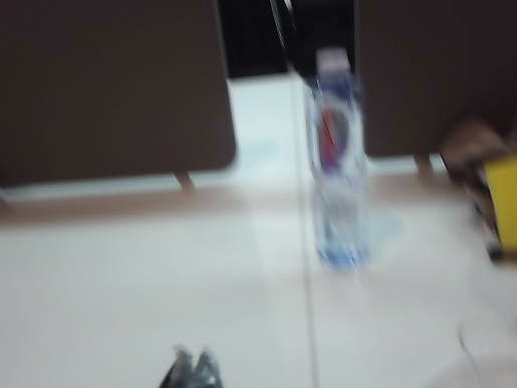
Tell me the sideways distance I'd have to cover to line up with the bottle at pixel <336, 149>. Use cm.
10.5 centimetres right.

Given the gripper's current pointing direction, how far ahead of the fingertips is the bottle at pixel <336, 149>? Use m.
Estimated 0.370 metres.

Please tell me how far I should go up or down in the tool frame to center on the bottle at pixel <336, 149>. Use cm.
You'd move 13.9 centimetres down.

